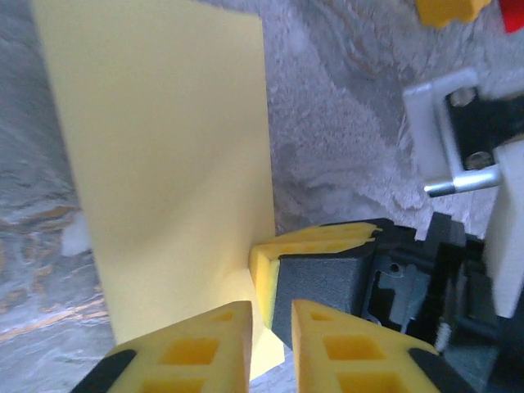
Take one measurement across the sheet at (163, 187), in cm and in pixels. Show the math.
Actual span ≈ 8.6 cm
Endpoints: (78, 193), (271, 180)
Span in the image = sqrt((271 - 78)^2 + (193 - 180)^2) = 193 px
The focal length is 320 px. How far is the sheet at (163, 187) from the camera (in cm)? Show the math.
Depth = focal length * actual span / span in the image = 320 * 8.6 / 193 = 14.3 cm
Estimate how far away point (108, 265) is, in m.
0.132
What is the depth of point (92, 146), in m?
0.119
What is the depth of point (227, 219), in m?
0.157
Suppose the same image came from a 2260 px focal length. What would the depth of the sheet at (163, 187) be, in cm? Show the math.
Depth = focal length * actual span / span in the image = 2260 * 8.6 / 193 = 100.7 cm
